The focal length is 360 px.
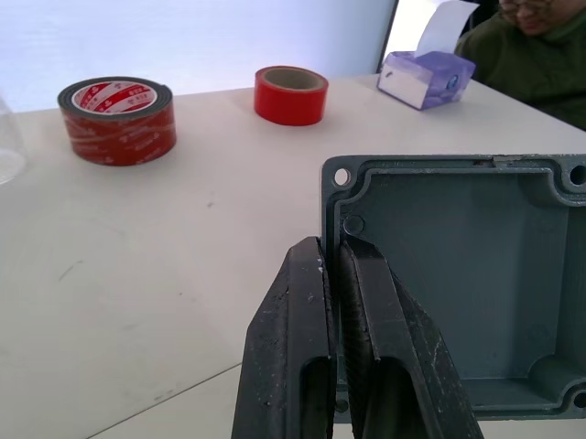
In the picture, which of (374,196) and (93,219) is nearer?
(374,196)

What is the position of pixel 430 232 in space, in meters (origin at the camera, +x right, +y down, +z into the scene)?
(0.039, 0.004, 0.102)

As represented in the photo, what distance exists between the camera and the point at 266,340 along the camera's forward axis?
0.061m

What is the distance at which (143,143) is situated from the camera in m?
0.379

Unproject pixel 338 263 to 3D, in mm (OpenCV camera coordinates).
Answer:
(11, 11, 90)

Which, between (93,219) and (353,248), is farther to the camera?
(93,219)

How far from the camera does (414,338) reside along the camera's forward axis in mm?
61

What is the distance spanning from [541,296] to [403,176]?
0.055m

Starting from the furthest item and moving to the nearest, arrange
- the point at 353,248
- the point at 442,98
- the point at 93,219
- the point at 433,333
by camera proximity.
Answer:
1. the point at 442,98
2. the point at 93,219
3. the point at 353,248
4. the point at 433,333

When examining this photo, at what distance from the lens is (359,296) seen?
0.067 meters

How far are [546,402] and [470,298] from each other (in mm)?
32

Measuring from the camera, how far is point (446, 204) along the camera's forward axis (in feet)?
0.332

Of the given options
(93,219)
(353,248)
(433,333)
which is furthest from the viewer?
(93,219)

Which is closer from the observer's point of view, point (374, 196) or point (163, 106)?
point (374, 196)

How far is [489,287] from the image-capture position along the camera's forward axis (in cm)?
10.4

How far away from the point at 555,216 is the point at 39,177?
40.7 centimetres

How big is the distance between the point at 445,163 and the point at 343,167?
27 mm

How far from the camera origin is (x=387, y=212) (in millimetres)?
100

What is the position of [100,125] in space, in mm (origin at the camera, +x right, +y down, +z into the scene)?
(-193, -92, 355)

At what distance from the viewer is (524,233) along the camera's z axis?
10.3 cm

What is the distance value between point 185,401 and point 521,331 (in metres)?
0.178

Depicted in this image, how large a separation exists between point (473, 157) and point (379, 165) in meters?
0.025

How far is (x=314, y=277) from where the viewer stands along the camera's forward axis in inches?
2.87
